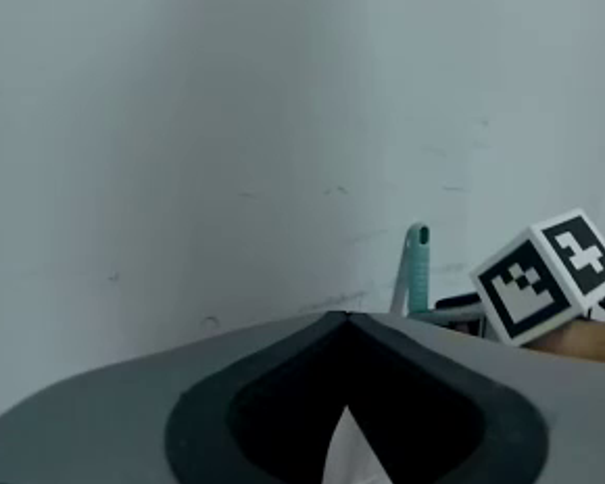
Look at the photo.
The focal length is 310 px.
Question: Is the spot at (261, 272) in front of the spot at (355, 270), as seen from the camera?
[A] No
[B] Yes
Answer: B

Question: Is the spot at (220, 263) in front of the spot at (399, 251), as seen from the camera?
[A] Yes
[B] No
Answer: A

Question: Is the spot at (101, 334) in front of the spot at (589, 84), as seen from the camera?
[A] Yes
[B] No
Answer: A

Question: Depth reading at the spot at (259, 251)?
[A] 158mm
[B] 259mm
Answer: B

